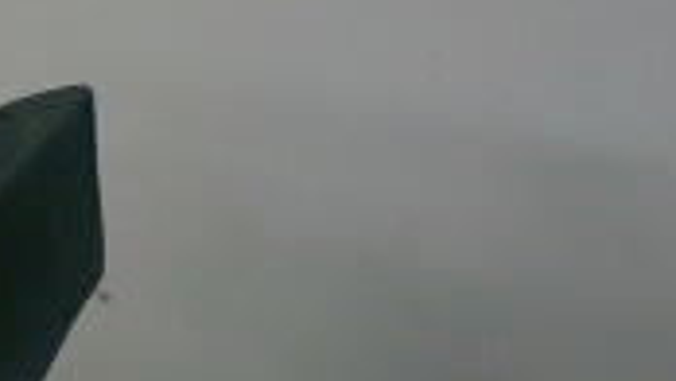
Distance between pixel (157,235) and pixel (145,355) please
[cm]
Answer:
2.3 cm
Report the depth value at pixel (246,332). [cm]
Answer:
It's 15.1 cm away.
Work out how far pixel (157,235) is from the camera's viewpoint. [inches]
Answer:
Its depth is about 6.3 in.
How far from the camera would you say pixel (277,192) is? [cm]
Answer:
Maybe 16.3 cm.
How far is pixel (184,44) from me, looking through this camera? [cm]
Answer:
Pixel (184,44) sits about 18.1 cm away.
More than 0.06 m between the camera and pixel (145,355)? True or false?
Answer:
true
